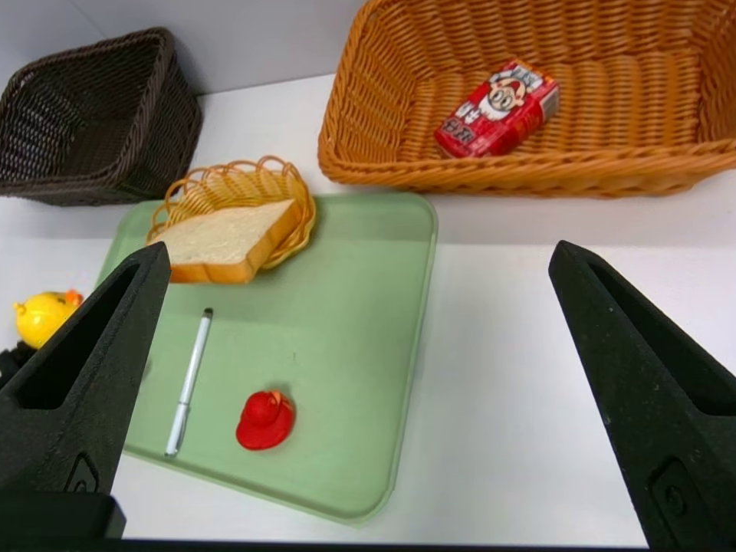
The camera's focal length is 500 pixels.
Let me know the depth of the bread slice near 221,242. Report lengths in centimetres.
41.5 centimetres.
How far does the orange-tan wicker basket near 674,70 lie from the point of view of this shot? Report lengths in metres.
0.369 metres.
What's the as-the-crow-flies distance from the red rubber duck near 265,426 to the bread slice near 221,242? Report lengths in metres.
0.153 metres.
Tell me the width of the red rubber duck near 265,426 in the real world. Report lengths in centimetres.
4.1 centimetres.
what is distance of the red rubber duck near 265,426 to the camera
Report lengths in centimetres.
38.2 centimetres.
